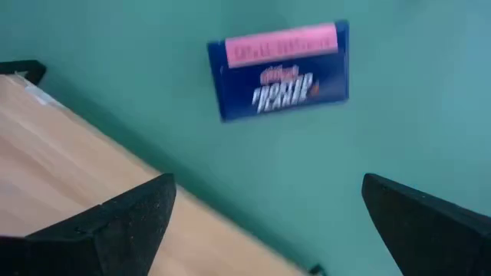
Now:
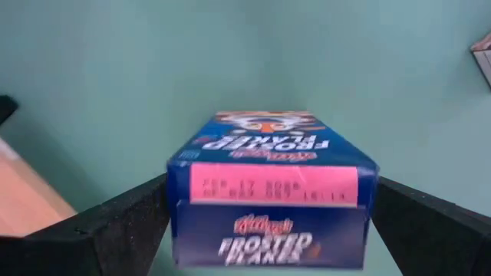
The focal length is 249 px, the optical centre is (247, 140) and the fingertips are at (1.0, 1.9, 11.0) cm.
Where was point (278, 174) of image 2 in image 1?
[283, 36]
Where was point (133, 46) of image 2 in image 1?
out of view
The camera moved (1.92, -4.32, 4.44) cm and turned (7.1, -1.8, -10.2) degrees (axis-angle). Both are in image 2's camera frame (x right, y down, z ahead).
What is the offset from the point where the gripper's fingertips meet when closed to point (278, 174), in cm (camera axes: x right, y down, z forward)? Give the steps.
Match in image 1: (283, 36)
Lens distortion: small
Without the rotation = (283, 36) rotated by (-7.1, 1.8, 10.2) degrees = (304, 78)
Shift in y = 78 − 174 = -96 px
Pixels from centre = 78 − 140 = -62 px
Depth = (focal length × move down − pixels from centre × move ahead) ÷ shift = (249 × (-4.32) − (-62) × 4.44) ÷ (-96) = (-1075.68 − (-275.28)) ÷ (-96) = -800.4 ÷ (-96) = 8.3 cm
Right of the camera = (x − centre x) × depth ÷ focal length = (278 − 247) × 8.3 ÷ 249 = 1.0 cm
Down from the camera = (y − centre y) × depth ÷ focal length = (174 − 140) × 8.3 ÷ 249 = 1.1 cm
From the fingertips = (right, down, depth) − fingertips = (1.0, 1.1, 8.3) − (1.0, 1.9, 11.0) = (0.0, -0.8, -2.7) cm
Would closing now pinch that exact spot? maybe
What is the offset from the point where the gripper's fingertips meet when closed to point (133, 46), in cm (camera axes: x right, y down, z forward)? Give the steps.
Match in image 1: out of view, so can't triangulate
Depth ≈ 19.6 cm
Right of the camera = (x − centre x) × depth ÷ focal length = (133 − 247) × 19.6 ÷ 249 = -9.0 cm
Down from the camera = (y − centre y) × depth ÷ focal length = (46 − 140) × 19.6 ÷ 249 = -7.4 cm
From the fingertips = (right, down, depth) − fingertips = (-9.0, -7.4, 19.6) − (1.0, 1.9, 11.0) = (-10.0, -9.3, 8.6) cm
Would closing now pinch that exact spot? no
